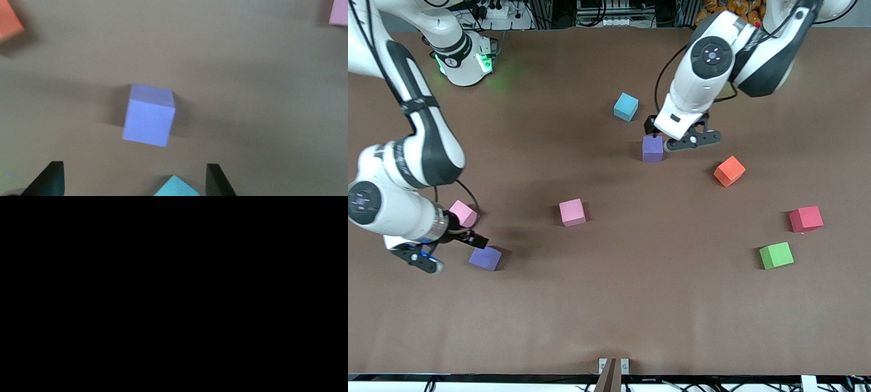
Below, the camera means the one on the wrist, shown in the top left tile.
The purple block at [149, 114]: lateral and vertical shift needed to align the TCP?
right 0.008 m / up 0.010 m
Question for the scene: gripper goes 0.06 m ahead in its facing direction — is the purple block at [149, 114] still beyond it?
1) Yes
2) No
1) Yes
